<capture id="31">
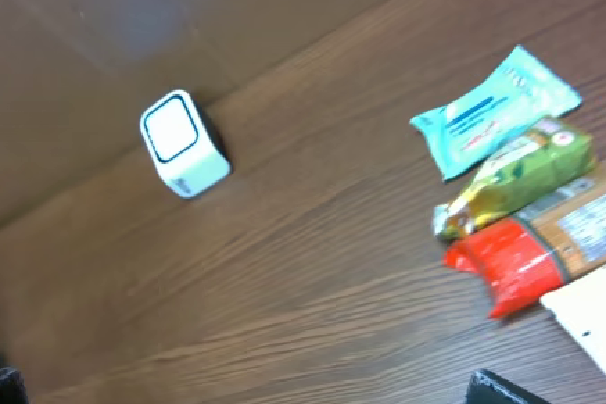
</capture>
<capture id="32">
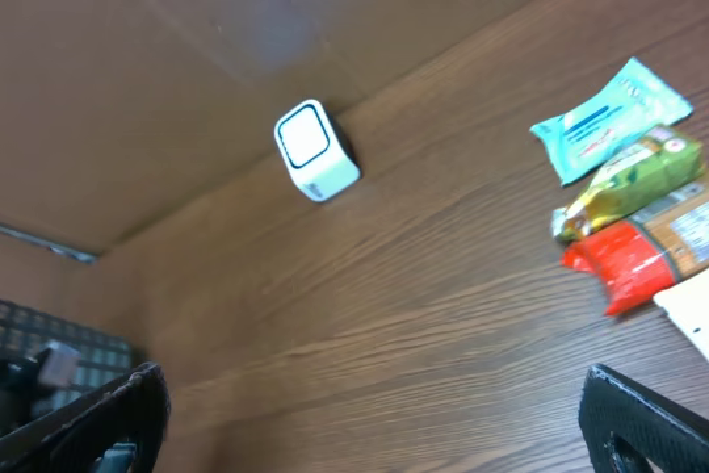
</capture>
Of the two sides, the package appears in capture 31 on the right.
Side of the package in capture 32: right.
